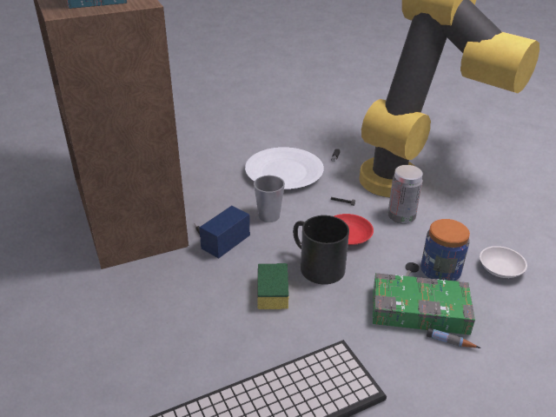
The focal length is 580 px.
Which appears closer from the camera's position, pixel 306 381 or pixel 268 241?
pixel 306 381

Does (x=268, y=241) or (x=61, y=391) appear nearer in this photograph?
(x=61, y=391)

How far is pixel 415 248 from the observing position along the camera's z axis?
124.3 centimetres

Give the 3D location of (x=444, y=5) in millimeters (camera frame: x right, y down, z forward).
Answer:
(345, -420, 1212)

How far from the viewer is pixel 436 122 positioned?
1.71 metres

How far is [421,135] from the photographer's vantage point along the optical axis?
1344 millimetres

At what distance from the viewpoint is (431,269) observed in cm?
114.8

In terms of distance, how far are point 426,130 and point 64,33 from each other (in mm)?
817

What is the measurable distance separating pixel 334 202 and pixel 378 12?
1.46 m

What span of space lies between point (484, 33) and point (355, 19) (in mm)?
1328

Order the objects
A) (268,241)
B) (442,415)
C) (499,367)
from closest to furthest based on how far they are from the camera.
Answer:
(442,415) → (499,367) → (268,241)

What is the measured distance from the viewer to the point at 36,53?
2123mm

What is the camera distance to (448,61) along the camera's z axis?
2.09m

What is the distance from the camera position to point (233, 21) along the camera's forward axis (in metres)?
2.43

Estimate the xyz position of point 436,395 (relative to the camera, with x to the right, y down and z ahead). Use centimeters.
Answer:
(25.6, 30.2, 94.5)

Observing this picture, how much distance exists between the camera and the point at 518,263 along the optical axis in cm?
119.0

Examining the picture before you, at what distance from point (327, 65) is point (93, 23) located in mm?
1243

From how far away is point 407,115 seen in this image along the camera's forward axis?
1.31m

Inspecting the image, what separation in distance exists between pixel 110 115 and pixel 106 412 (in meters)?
0.49

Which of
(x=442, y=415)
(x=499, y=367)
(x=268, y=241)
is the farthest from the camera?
(x=268, y=241)

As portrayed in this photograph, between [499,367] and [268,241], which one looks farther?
[268,241]

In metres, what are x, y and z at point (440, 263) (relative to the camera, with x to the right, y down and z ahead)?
(0.312, 0.106, 1.128)

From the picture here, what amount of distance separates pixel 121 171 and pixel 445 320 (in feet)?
2.12
